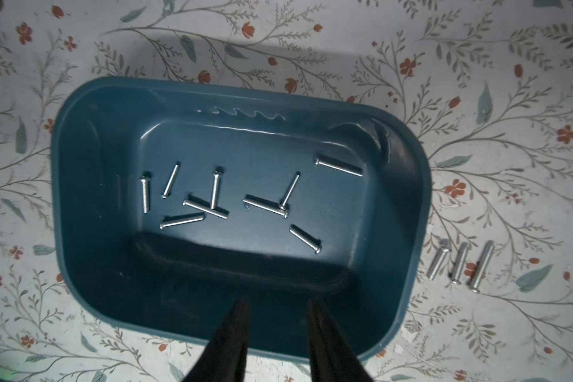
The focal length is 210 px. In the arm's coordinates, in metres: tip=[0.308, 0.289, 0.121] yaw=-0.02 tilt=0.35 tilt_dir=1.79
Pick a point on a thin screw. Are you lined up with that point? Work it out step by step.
Thin screw: at (488, 251)
Where the gripper would land: (292, 229)
Offset right in the image ≈ 0.176 m
Offset up in the image ≈ -0.013 m
Image right, in the arm's axes = (cos(yaw), sin(yaw)) = (cos(-0.02), sin(-0.02)) = (1.000, -0.020)
Image up, in the arm's axes = (-sin(yaw), cos(yaw)) = (0.020, 1.000)
Move = offset right × image right + offset up × image up = 0.176 × (1.000, -0.020) + (-0.013) × (0.020, 1.000) = (0.176, -0.017) m
New position = tip + move = (0.308, 0.289) + (0.176, -0.017) = (0.484, 0.272) m
Distance to move = √(0.176² + (-0.017)²) = 0.177 m
Lined up (within 0.02 m)? 0.177 ≥ 0.02, so no
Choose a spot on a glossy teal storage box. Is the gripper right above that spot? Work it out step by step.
Glossy teal storage box: at (161, 283)
Where the gripper would land: (292, 229)
Offset right in the image ≈ -0.120 m
Offset up in the image ≈ -0.046 m
Image right, in the arm's axes = (cos(yaw), sin(yaw)) = (cos(-0.02), sin(-0.02)) = (1.000, -0.020)
Image up, in the arm's axes = (-sin(yaw), cos(yaw)) = (0.020, 1.000)
Move = offset right × image right + offset up × image up = -0.120 × (1.000, -0.020) + (-0.046) × (0.020, 1.000) = (-0.121, -0.044) m
New position = tip + move = (0.308, 0.289) + (-0.121, -0.044) = (0.187, 0.245) m
Distance to move = √((-0.121)² + (-0.044)²) = 0.129 m
Lined up (within 0.02 m)? 0.129 ≥ 0.02, so no
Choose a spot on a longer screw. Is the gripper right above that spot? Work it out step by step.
Longer screw: at (144, 178)
Where the gripper would land: (292, 229)
Offset right in the image ≈ -0.141 m
Offset up in the image ≈ 0.044 m
Image right, in the arm's axes = (cos(yaw), sin(yaw)) = (cos(-0.02), sin(-0.02)) = (1.000, -0.020)
Image up, in the arm's axes = (-sin(yaw), cos(yaw)) = (0.020, 1.000)
Move = offset right × image right + offset up × image up = -0.141 × (1.000, -0.020) + 0.044 × (0.020, 1.000) = (-0.140, 0.047) m
New position = tip + move = (0.308, 0.289) + (-0.140, 0.047) = (0.168, 0.336) m
Distance to move = √((-0.140)² + 0.047²) = 0.148 m
Lined up (within 0.02 m)? 0.148 ≥ 0.02, so no
